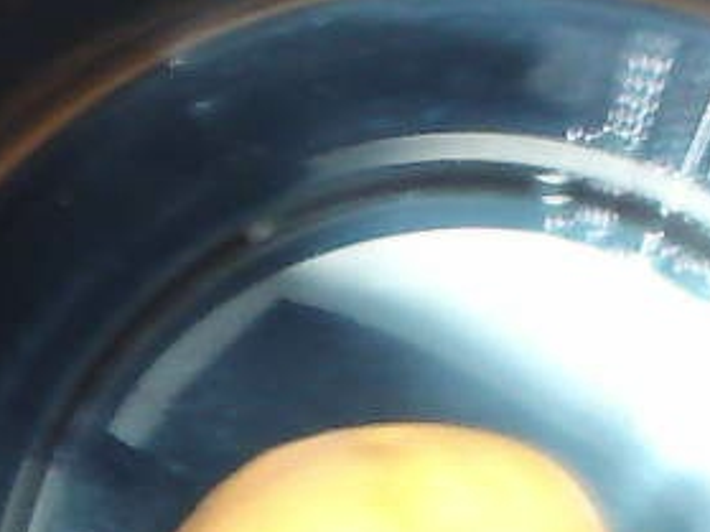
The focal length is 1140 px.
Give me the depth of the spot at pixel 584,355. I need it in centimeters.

18 cm.

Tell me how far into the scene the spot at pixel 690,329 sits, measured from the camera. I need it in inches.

7 in.

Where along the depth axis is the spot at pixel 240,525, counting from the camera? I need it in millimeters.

100 mm.

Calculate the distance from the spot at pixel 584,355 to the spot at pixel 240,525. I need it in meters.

0.09 m.

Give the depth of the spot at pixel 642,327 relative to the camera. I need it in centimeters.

18 cm.

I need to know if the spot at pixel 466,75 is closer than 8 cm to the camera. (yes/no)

No.

